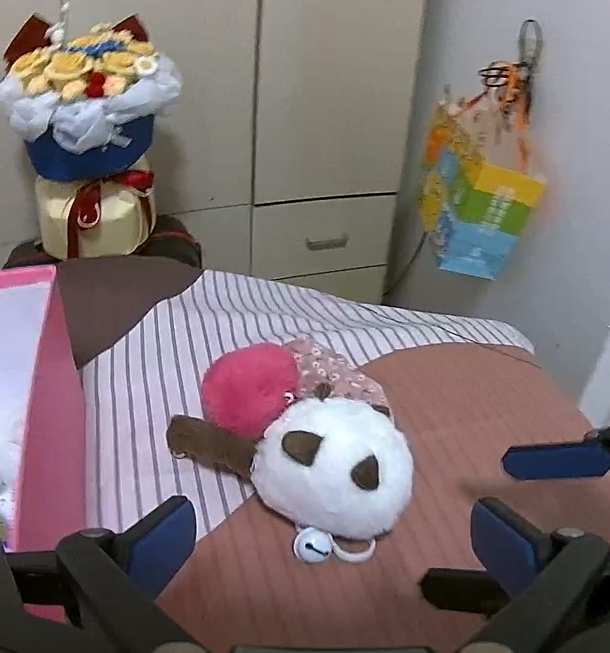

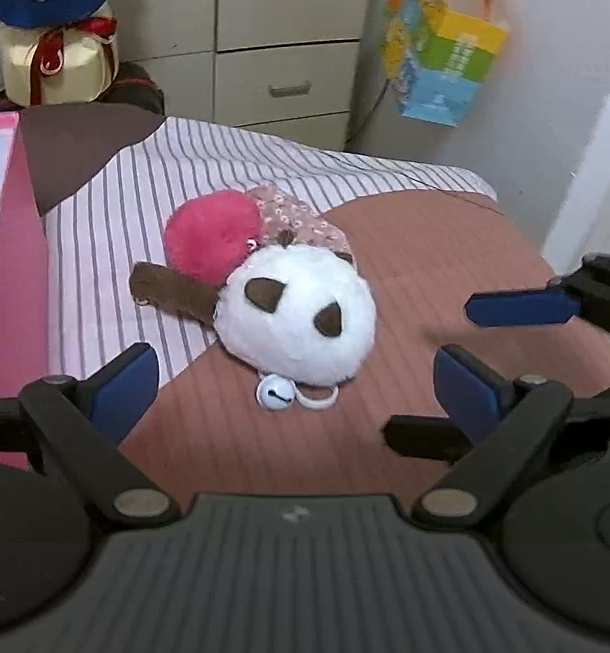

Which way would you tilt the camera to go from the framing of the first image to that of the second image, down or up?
down
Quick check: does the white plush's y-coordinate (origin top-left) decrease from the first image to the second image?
yes
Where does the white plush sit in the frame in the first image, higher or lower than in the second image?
lower
